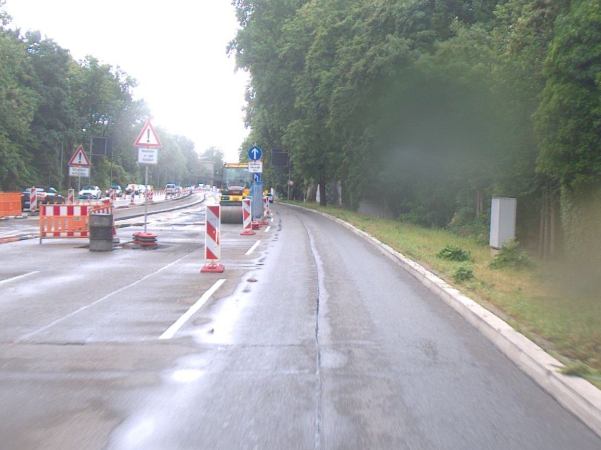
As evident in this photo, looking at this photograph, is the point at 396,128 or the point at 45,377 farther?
the point at 396,128

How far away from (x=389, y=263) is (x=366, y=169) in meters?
31.8

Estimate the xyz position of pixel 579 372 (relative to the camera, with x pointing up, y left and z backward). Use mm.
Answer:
(-1124, -2217, -6593)

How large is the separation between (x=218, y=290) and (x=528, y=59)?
1096 cm

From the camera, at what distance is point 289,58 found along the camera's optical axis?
76961mm

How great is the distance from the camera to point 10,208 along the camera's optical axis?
36056 millimetres

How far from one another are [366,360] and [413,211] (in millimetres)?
35412

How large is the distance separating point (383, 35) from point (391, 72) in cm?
786

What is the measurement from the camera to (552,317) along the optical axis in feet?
28.6

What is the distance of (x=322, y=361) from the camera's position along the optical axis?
783 cm

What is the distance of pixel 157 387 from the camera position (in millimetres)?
6754

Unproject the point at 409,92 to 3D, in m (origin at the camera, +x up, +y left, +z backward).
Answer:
(6.78, -5.85, -44.46)

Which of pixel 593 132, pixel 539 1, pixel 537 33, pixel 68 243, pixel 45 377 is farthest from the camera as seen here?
pixel 68 243

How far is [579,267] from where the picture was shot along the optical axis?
16988 mm

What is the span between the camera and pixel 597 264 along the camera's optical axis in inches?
630

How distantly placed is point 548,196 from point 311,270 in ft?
20.8

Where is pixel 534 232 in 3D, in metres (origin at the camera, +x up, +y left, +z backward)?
(-0.22, -6.83, -24.12)

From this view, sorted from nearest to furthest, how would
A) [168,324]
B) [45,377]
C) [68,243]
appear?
[45,377] → [168,324] → [68,243]

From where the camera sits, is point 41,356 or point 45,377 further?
point 41,356

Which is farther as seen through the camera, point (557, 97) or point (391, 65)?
point (391, 65)

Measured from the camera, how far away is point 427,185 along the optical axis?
114ft

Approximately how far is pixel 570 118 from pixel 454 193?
60.1 ft

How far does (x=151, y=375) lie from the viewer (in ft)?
23.4
